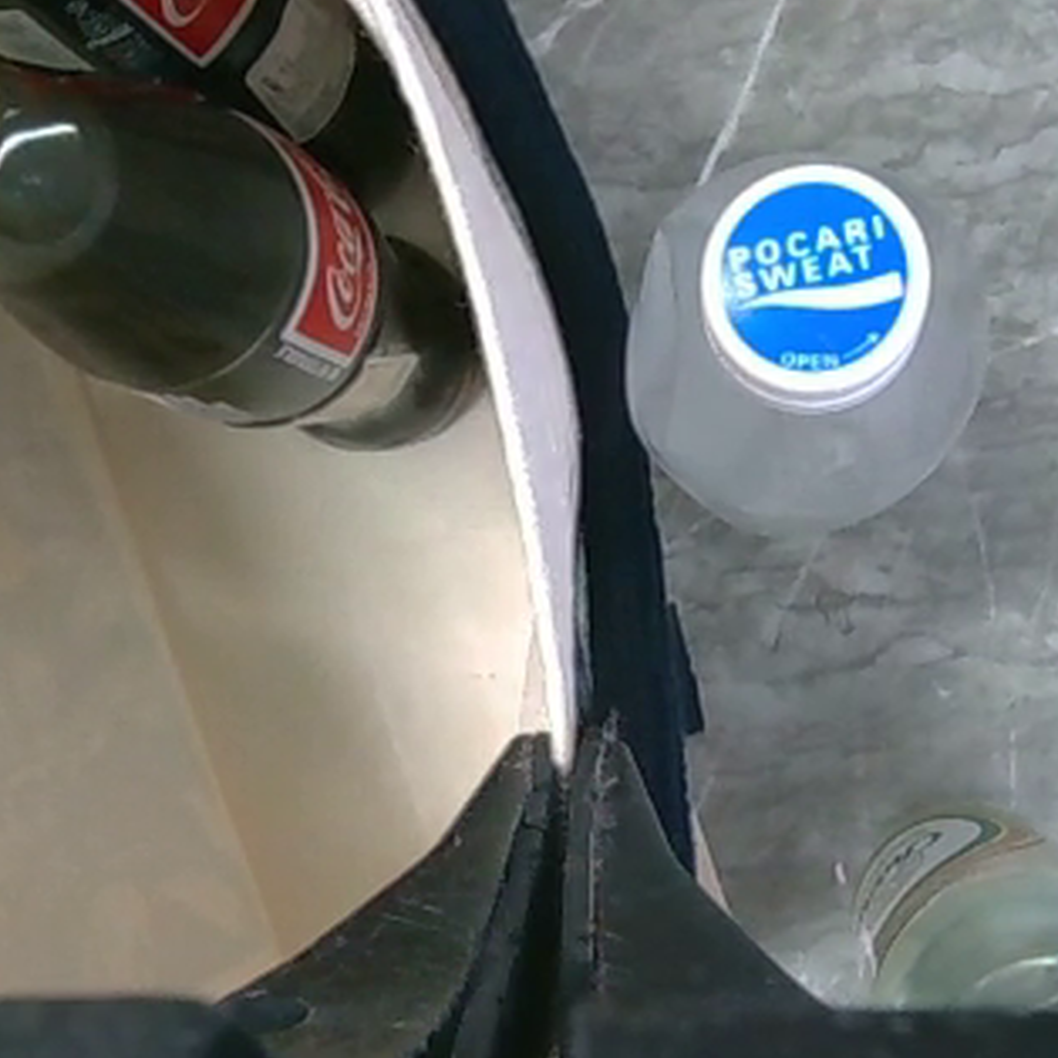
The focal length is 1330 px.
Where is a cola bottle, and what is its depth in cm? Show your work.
Pixel: (143, 224)
Endpoints: (29, 325), (126, 88)
Apparent size = √((126 - 29)² + (325 - 88)²) = 256 px
Real size ≈ 4.0 cm
Depth = focal length × real size / apparent size = 1330 × 4.0 / 256 = 20.8 cm
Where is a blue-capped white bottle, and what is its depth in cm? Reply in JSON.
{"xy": [810, 311], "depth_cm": 17.1}
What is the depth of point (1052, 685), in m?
0.37
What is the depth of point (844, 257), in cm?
17.0
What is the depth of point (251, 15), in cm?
26.0
